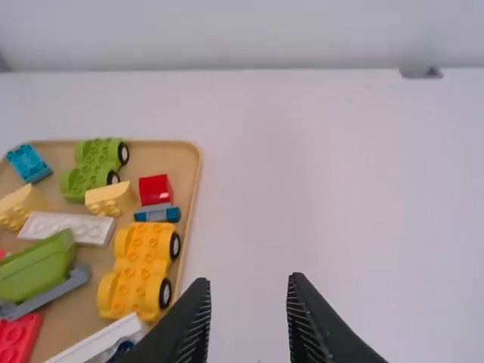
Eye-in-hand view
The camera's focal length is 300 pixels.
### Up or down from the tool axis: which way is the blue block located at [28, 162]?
down

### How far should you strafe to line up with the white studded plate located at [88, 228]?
left by 172 mm

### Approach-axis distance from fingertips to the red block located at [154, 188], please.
roughly 227 mm

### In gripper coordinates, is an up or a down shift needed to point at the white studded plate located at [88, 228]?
down

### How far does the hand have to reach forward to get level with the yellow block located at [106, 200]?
roughly 206 mm

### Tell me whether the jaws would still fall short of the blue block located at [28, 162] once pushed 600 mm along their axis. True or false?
false

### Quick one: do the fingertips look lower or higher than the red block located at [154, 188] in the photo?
lower

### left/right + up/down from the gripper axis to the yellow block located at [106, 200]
left by 154 mm and down by 82 mm

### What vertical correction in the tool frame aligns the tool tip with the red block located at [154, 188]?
down by 79 mm

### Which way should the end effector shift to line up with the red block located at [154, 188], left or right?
left

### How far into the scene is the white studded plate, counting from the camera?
roughly 316 mm

